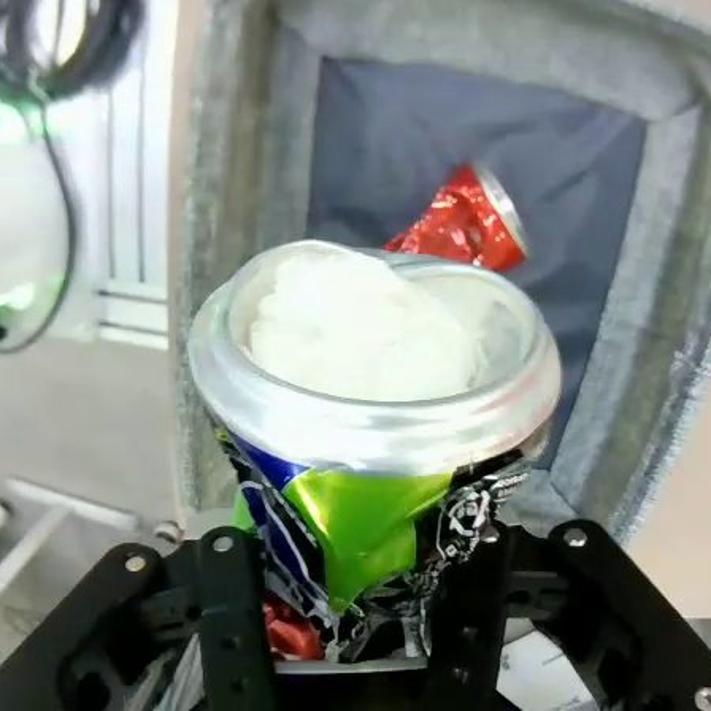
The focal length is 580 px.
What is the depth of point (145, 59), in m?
0.42
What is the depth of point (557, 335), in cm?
29.1
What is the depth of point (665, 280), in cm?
25.6
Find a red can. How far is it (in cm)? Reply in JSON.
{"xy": [472, 226], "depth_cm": 23.5}
